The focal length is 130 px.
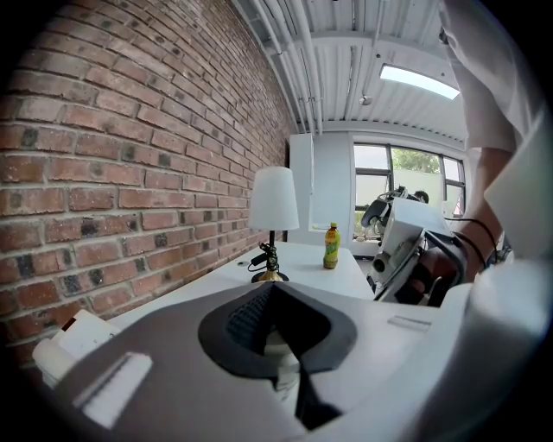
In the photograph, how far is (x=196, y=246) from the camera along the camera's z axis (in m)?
0.438

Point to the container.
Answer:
(282, 350)

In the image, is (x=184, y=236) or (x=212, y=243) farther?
(x=212, y=243)

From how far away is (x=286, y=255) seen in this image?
0.751 metres

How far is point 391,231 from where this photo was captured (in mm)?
112

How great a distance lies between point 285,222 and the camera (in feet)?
1.099

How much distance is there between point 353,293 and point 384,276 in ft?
1.087

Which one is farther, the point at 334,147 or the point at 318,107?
the point at 334,147

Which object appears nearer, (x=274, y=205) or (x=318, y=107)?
(x=274, y=205)

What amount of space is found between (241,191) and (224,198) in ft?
0.498

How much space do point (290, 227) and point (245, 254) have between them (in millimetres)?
485

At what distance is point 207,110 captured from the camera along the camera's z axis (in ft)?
1.327

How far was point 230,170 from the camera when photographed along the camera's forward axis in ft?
1.962

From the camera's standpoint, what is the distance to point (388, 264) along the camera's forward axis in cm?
12.0

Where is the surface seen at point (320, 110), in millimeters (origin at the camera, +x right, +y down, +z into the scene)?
(733, -1718, 1661)

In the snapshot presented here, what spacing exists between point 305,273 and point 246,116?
3.038 ft

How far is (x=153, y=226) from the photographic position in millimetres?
285

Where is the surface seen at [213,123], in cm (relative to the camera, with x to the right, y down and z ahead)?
(-25.6, -40.3, 45.2)
